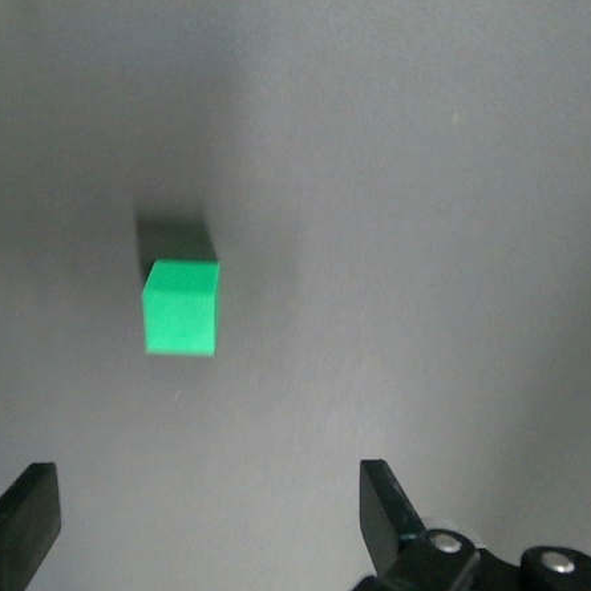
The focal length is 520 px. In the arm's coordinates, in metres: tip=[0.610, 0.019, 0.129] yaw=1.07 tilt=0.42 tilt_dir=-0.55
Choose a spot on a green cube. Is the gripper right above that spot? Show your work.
Green cube: at (179, 308)
Where the gripper would land: (228, 297)
Error right in the image ~ -0.022 m
Error up in the image ~ 0.011 m (as if seen from straight overhead; perspective puts the point's pixel below the landing spot)
Image right, in the arm's axes = (cos(yaw), sin(yaw)) = (cos(1.07), sin(1.07)) = (0.480, 0.877)
Image up, in the arm's axes = (-sin(yaw), cos(yaw)) = (-0.877, 0.480)
Move = error right * image right + error up * image up = -0.022 * (0.480, 0.877) + 0.011 * (-0.877, 0.480) = (-0.020, -0.014) m
New position = tip + move = (0.610, 0.019) + (-0.020, -0.014) = (0.590, 0.005) m
Length of the move = sqrt((-0.020)**2 + (-0.014)**2) = 0.024 m
Lined up (within 0.02 m)? 0.024 >= 0.02, so no
